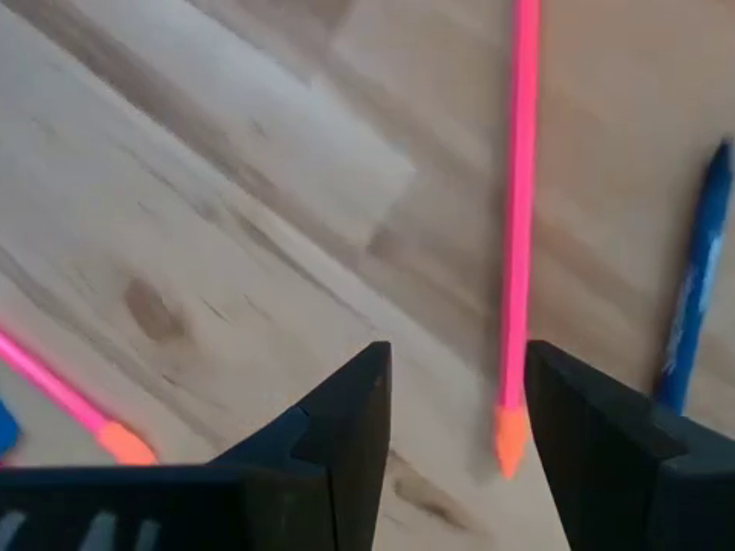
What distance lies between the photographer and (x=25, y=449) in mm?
239

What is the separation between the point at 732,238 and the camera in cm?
13.7

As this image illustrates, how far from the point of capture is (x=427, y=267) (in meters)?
0.169

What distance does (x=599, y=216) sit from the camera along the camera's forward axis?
0.489 feet

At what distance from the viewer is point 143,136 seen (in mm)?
200

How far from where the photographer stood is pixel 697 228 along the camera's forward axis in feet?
0.454

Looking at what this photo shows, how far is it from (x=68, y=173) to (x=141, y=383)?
3.58 inches

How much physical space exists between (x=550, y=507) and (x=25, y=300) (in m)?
0.231

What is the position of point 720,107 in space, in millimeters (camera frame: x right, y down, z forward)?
(103, -49, 135)

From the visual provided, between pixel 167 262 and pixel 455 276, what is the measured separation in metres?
0.114

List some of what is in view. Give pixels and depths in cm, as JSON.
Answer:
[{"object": "pink pencil", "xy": [521, 213], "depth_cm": 15.5}, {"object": "blue pen", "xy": [697, 276], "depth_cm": 14.0}]

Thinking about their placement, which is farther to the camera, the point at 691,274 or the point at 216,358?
the point at 216,358

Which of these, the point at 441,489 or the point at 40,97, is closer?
the point at 441,489

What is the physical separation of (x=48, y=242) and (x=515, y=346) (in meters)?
0.196

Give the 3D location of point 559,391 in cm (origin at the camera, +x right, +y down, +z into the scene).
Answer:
(3.3, 2.0, 8.3)

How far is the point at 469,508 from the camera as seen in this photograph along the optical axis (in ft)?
0.570

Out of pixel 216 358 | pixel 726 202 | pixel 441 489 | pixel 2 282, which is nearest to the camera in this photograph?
pixel 726 202

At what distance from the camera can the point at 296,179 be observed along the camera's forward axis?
7.13 inches
